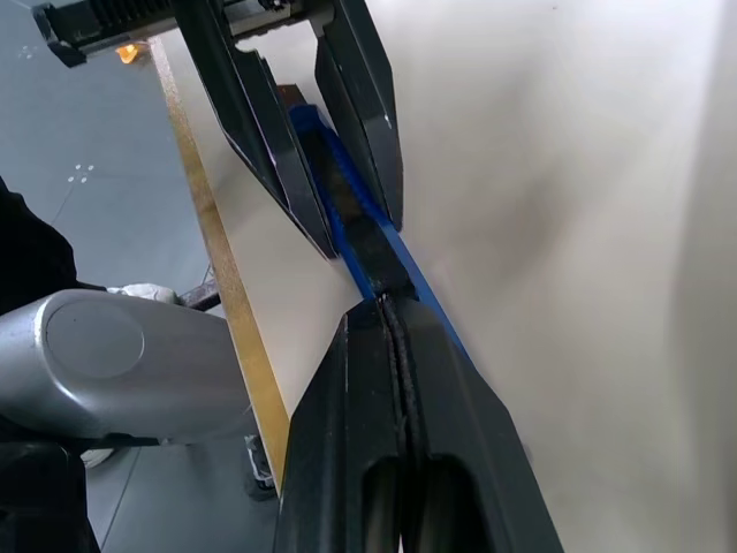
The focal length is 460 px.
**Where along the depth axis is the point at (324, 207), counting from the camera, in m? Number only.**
0.118

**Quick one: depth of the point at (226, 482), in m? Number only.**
0.806

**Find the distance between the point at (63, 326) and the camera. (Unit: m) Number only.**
0.259

